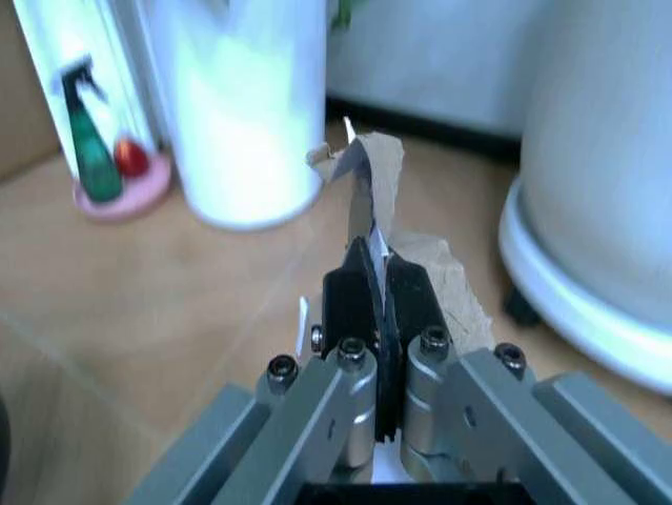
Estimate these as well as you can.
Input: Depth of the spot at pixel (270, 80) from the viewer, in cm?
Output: Roughly 59 centimetres.
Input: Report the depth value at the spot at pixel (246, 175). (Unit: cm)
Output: Roughly 66 centimetres.
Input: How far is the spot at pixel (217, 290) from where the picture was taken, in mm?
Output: Roughly 618 millimetres.
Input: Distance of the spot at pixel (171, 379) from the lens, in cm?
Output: Roughly 50 centimetres.
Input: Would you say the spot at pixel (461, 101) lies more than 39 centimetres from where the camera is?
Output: Yes.
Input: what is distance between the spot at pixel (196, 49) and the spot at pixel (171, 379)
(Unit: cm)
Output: Roughly 40 centimetres.
